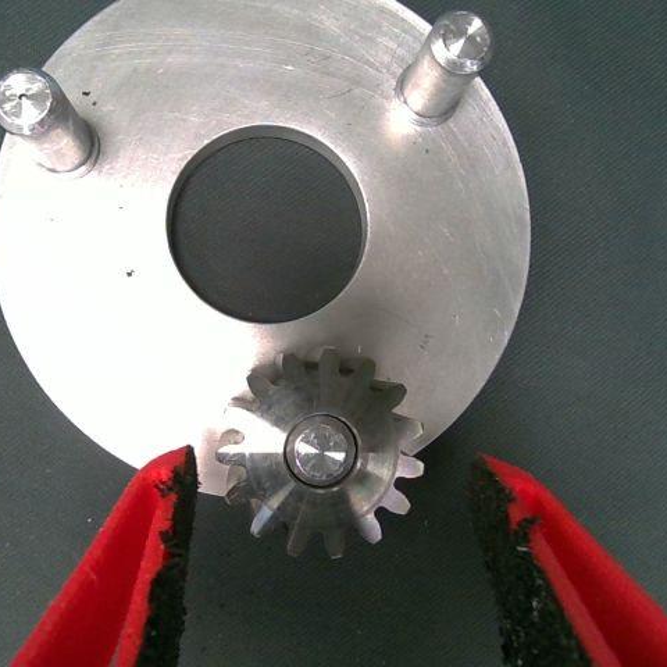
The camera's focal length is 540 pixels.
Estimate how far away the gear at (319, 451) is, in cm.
10.8
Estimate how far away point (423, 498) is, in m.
0.139
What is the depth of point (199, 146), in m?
0.134
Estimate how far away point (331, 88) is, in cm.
13.7
